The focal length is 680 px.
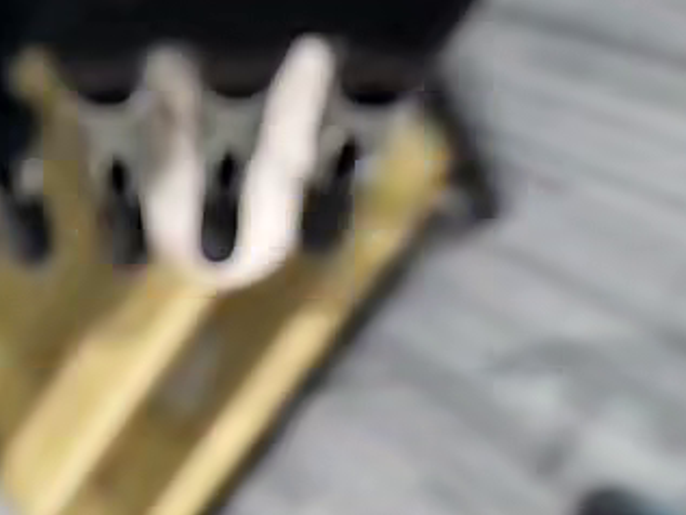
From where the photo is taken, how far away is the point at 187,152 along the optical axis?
0.162 metres

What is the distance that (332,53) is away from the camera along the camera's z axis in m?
0.099

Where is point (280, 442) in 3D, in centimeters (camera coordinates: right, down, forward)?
(-7.2, 22.3, 81.3)

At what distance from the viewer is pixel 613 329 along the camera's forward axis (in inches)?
28.93

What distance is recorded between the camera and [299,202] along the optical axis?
14.9 centimetres

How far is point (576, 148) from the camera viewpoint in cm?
83.0

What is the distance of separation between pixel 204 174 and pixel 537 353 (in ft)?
2.139

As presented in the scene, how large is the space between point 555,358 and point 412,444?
16.4cm

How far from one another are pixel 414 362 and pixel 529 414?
12.9cm

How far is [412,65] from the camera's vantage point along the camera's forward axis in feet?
0.343

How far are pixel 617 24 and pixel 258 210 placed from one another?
801 millimetres

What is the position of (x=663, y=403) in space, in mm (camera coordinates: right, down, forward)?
(284, 137, 692)

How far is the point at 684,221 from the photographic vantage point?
75.8 centimetres

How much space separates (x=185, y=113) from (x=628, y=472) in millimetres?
640

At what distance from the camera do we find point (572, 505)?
0.679 m

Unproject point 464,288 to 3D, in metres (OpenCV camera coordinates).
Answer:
(0.129, 0.038, 0.809)

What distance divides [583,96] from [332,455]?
47.3cm

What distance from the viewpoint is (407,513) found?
2.378 feet
